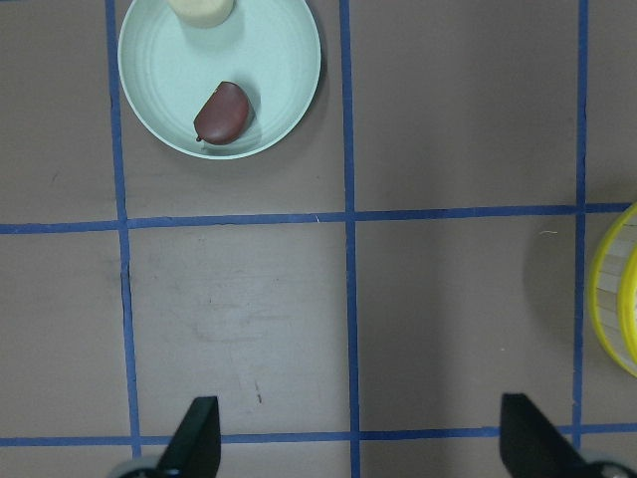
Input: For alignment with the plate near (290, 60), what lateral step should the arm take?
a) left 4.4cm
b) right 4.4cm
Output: a)
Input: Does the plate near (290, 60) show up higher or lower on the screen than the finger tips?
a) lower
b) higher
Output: b)
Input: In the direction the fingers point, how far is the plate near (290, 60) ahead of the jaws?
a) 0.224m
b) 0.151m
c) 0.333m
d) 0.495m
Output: c)
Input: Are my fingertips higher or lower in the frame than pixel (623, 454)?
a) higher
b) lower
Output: a)
